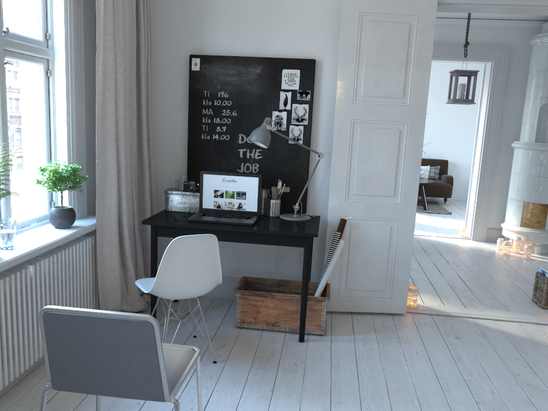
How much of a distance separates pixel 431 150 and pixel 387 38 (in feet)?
24.4

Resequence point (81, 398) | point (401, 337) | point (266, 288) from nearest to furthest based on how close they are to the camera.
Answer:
point (81, 398), point (401, 337), point (266, 288)

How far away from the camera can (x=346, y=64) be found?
143 inches

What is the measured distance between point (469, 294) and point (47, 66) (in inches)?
151

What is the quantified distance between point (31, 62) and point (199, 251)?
1465 millimetres

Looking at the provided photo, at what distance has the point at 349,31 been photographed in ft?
11.8

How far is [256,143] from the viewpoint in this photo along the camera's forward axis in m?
3.54

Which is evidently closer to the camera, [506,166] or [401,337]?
[401,337]

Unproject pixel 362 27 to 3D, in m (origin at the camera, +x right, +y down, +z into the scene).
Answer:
(0.62, -1.25, 3.60)

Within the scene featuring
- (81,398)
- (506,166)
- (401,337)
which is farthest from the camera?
(506,166)

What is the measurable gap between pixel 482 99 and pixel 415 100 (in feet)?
12.0

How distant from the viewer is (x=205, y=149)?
395 cm

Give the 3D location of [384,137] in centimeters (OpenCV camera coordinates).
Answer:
(81, -50, 373)

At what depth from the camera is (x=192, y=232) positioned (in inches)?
133

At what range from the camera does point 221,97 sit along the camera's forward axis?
387 cm

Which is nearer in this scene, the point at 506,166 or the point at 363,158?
the point at 363,158

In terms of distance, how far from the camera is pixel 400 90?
3.68 meters

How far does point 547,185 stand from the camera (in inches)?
239

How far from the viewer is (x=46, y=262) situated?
2.77 meters

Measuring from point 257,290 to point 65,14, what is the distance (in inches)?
88.5

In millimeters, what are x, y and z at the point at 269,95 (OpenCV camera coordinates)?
(-30, -828, 3831)

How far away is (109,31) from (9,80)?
684 mm
